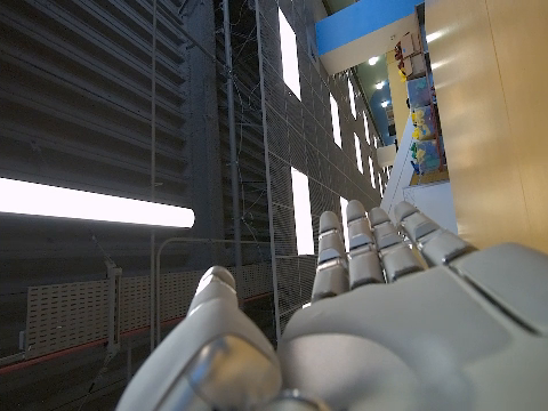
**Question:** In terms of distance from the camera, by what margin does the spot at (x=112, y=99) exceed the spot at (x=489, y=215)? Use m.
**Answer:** About 2.09m.

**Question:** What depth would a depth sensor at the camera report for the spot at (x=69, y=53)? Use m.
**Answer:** The camera is 2.39m from the spot at (x=69, y=53).

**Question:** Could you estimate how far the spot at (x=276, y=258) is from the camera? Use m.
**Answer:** It's 3.09m away.

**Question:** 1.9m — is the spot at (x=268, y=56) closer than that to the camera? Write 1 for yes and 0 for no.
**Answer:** 0

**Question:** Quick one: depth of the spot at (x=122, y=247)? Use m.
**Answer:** Approximately 2.21m.

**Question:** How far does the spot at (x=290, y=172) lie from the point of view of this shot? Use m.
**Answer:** Roughly 3.54m from the viewpoint.

